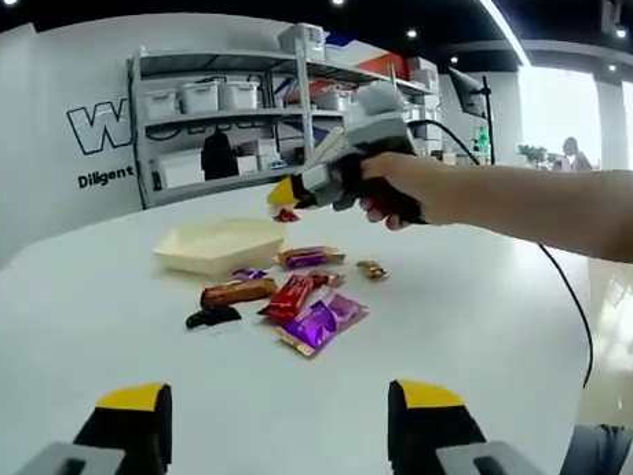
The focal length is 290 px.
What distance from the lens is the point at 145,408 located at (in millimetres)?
74

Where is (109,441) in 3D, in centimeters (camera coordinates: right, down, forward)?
(-5.8, 5.9, 5.2)

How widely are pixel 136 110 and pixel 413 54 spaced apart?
457.3cm

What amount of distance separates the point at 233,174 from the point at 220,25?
5.650ft

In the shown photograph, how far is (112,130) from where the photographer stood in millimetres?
1953

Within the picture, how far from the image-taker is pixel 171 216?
2.469ft

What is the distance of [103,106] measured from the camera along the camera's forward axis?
185.1 cm

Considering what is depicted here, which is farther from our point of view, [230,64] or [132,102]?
[230,64]

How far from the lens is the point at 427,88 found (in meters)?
4.038

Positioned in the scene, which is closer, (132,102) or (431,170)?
(431,170)

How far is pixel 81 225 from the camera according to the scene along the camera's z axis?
1921mm

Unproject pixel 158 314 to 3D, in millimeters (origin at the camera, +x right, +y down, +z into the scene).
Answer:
(-170, 83, 273)

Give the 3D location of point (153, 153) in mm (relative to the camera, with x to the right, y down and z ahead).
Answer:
(-1444, -792, 2254)

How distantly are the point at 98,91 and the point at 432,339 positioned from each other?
2.874m

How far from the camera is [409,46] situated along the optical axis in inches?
158.29

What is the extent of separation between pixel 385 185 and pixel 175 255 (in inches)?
11.01

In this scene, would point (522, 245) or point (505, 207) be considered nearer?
point (505, 207)

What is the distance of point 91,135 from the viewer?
72.27 inches

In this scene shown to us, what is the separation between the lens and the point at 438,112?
4.231 meters

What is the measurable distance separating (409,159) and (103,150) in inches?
103.48

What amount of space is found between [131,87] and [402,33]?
3988mm

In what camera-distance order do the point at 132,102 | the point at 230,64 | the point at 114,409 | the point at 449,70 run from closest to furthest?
the point at 114,409
the point at 449,70
the point at 132,102
the point at 230,64

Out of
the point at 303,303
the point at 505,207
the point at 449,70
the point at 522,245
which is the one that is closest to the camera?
the point at 505,207
